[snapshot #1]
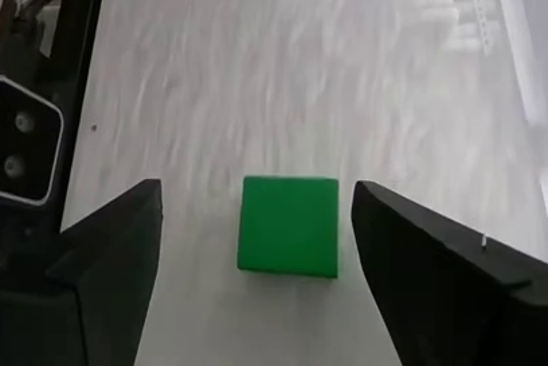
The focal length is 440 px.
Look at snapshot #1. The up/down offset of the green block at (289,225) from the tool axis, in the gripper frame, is 2.0 cm down.
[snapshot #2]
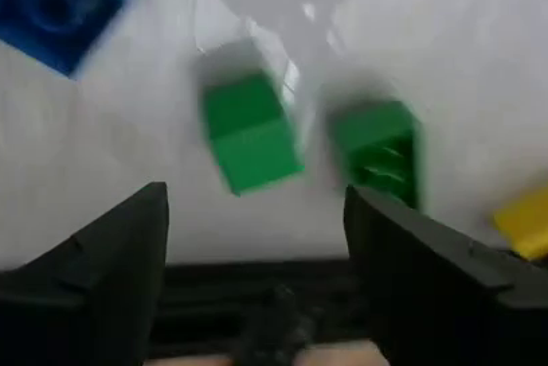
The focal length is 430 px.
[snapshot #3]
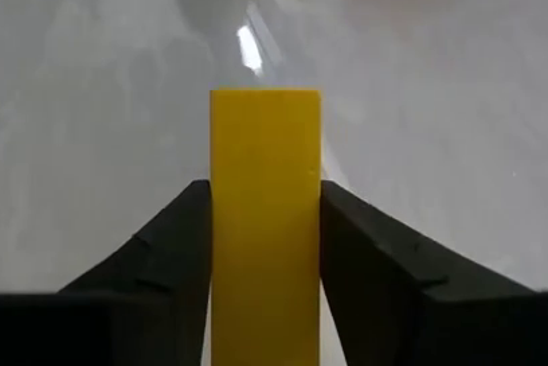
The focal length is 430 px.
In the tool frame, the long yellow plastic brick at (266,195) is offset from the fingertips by 0.0 cm to the right, 0.7 cm up and 1.0 cm back.
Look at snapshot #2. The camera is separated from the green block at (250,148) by 15.2 cm.
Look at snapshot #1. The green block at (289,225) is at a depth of 13.5 cm.
